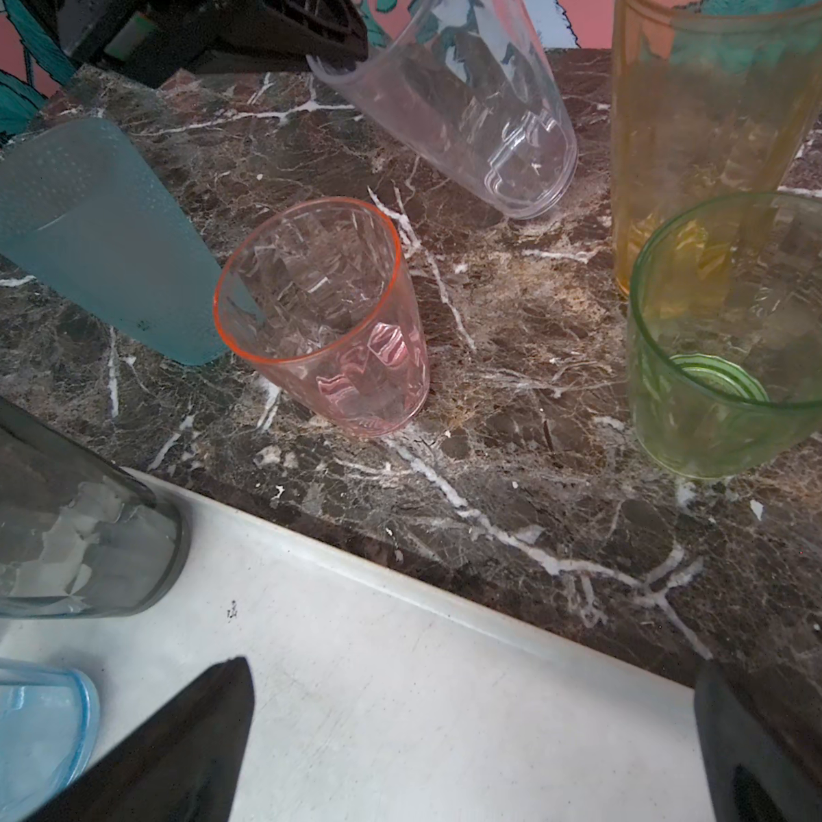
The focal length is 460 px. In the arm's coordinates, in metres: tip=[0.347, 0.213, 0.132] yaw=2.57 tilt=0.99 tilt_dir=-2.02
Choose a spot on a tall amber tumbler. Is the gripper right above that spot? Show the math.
Tall amber tumbler: at (724, 70)
Where the gripper would land: (518, 693)
Error right in the picture ≈ 0.088 m
Error up in the picture ≈ 0.160 m
Picture right, in the arm's axes = (cos(yaw), sin(yaw)) = (cos(2.57), sin(2.57)) = (-0.841, 0.541)
Picture up, in the arm's axes = (-sin(yaw), cos(yaw)) = (-0.541, -0.841)
Move = error right × picture right + error up × picture up = 0.088 × (-0.841, 0.541) + 0.160 × (-0.541, -0.841) = (-0.161, -0.087) m
New position = tip + move = (0.347, 0.213) + (-0.161, -0.087) = (0.186, 0.126) m
Distance to move = √((-0.161)² + (-0.087)²) = 0.183 m
Lined up (within 0.02 m)? 0.183 ≥ 0.02, so no
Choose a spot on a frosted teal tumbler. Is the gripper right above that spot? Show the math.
Frosted teal tumbler: at (75, 209)
Where the gripper would land: (518, 693)
Error right in the picture ≈ -0.175 m
Error up in the picture ≈ 0.178 m
Picture right, in the arm's axes = (cos(yaw), sin(yaw)) = (cos(2.57), sin(2.57)) = (-0.841, 0.541)
Picture up, in the arm's axes = (-sin(yaw), cos(yaw)) = (-0.541, -0.841)
Move = error right × picture right + error up × picture up = -0.175 × (-0.841, 0.541) + 0.178 × (-0.541, -0.841) = (0.051, -0.244) m
New position = tip + move = (0.347, 0.213) + (0.051, -0.244) = (0.398, -0.031) m
Distance to move = √(0.051² + (-0.244)²) = 0.249 m
Lined up (within 0.02 m)? 0.249 ≥ 0.02, so no
